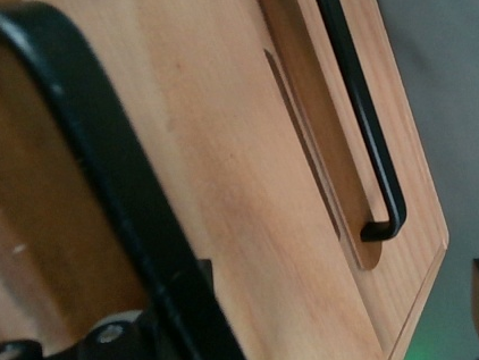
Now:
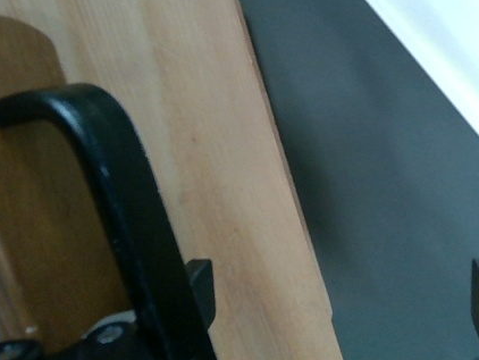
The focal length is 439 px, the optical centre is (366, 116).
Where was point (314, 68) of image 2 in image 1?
out of view
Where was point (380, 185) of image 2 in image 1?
out of view
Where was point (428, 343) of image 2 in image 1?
out of view
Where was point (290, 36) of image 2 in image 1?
out of view
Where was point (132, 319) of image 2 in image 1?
on the gripper
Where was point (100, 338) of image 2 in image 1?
on the gripper
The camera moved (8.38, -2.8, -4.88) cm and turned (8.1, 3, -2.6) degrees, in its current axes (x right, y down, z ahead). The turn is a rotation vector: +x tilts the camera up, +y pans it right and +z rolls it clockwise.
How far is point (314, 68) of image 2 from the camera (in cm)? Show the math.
Match in image 1: out of view, so can't triangulate
Estimated depth ≈ 37.9 cm
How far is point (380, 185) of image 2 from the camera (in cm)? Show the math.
Match in image 1: out of view, so can't triangulate
Estimated depth ≈ 38.1 cm
